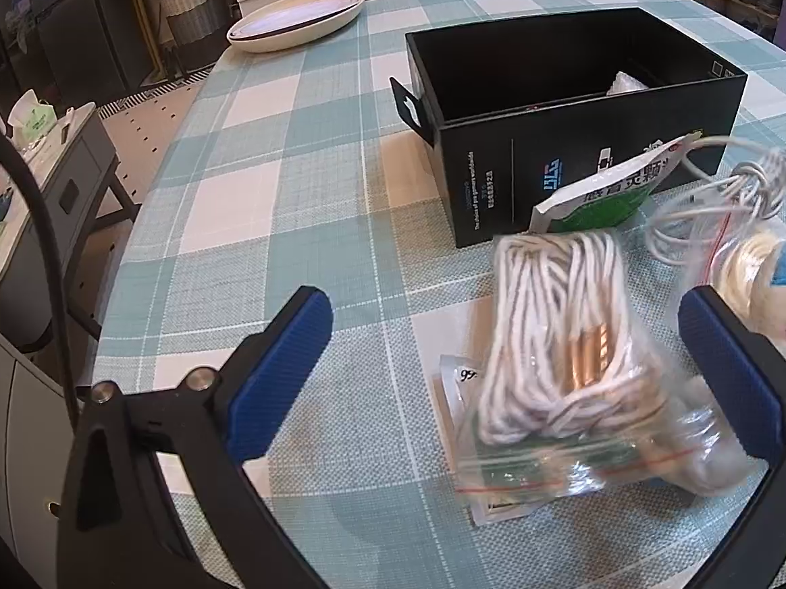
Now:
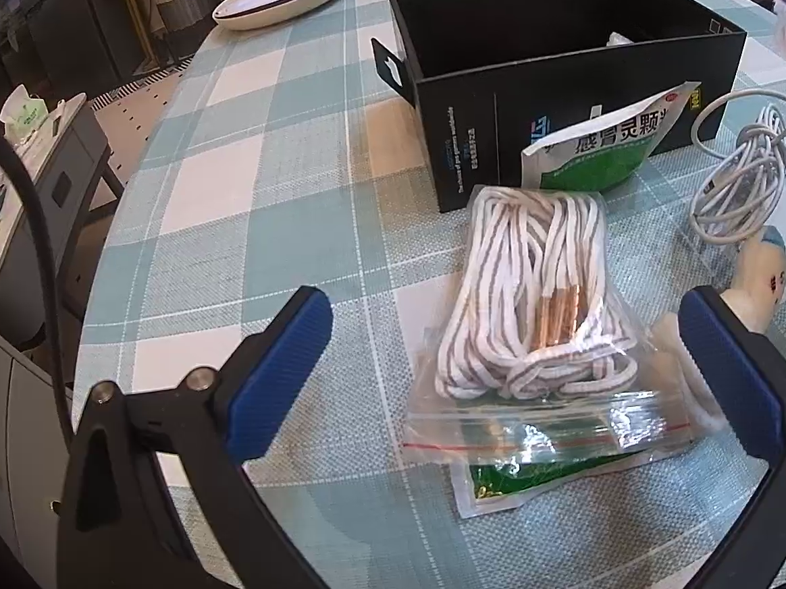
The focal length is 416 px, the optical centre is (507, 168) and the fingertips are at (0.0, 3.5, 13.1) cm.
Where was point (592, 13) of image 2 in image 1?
[600, 53]
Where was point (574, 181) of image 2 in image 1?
[589, 221]
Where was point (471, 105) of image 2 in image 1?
[490, 150]
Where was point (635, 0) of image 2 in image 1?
[642, 42]
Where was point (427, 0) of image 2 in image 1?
[445, 40]
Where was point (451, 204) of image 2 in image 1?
[467, 240]
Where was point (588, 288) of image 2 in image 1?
[612, 327]
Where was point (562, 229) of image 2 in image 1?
[582, 270]
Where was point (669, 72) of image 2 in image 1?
[673, 114]
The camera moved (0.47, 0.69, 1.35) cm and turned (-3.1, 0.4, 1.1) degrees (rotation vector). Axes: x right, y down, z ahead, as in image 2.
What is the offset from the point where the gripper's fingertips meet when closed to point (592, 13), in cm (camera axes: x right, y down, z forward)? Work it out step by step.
In image 1: (600, 53)
Lens distortion: too large to triangulate
Estimated depth ≈ 28.3 cm
Right of the camera ≈ 6.2 cm
Down from the camera ≈ -11.3 cm
From the fingertips = (right, down, depth) - fingertips = (6.2, -11.3, 28.3) - (0.0, 3.5, 13.1) = (6.2, -14.8, 15.2) cm
If I closed now, would that point be between the fingertips? no
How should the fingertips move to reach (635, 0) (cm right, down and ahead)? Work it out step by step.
In image 1: (642, 42)
Lens distortion: too large to triangulate
Estimated depth ≈ 27.4 cm
Right of the camera ≈ 9.3 cm
Down from the camera ≈ -12.2 cm
From the fingertips = (right, down, depth) - fingertips = (9.3, -12.2, 27.4) - (0.0, 3.5, 13.1) = (9.3, -15.7, 14.3) cm
If I closed now, would that point be between the fingertips? no
